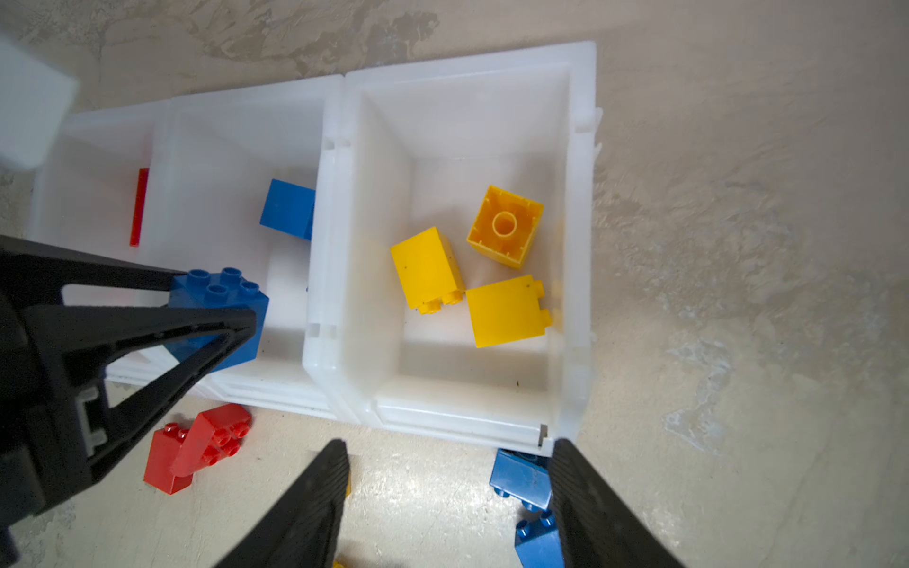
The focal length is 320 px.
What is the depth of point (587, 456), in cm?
19.4
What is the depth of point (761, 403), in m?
0.174
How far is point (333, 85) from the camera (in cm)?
16.7
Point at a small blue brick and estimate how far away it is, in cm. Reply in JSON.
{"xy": [289, 208], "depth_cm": 22.4}
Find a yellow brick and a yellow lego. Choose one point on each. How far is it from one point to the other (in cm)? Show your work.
Yellow brick: pixel (509, 318), depth ≈ 17.9 cm
Yellow lego: pixel (503, 229), depth ≈ 18.1 cm
Difference in the image plane ≈ 4.7 cm
Depth difference = 18.1 - 17.9 = 0.2 cm
Distance = sqrt(difference in the image plane^2 + depth difference^2) = sqrt(4.7^2 + 0.2^2) = 4.7 cm
